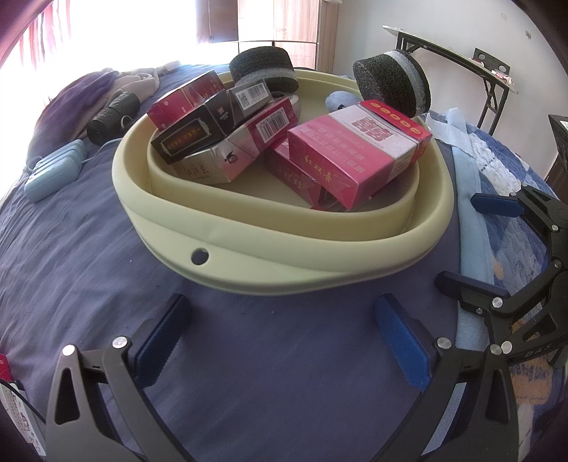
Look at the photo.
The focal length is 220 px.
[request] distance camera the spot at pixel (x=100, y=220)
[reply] Looks like 121 mm.
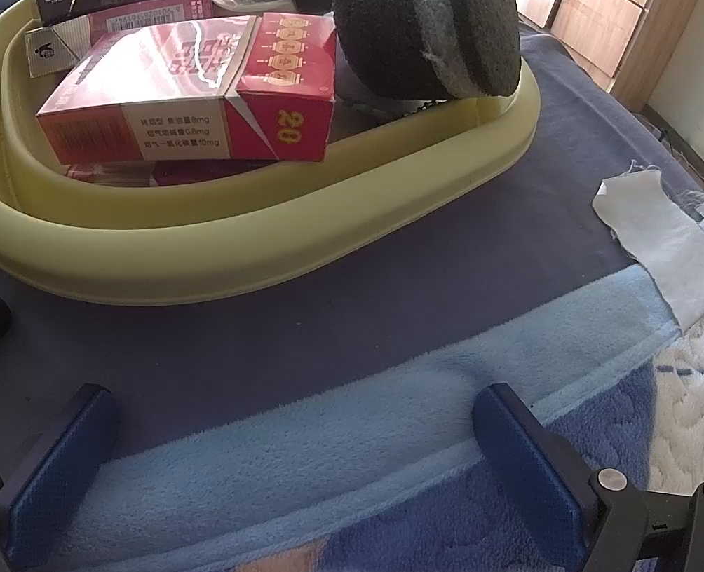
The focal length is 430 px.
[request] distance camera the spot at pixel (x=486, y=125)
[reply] Looks like 133 mm.
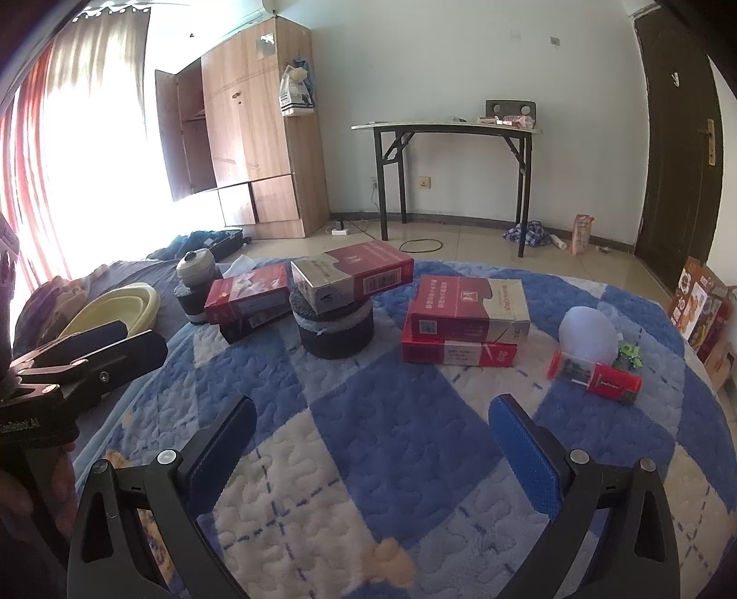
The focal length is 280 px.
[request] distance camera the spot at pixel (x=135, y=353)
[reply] Looks like 135 mm.
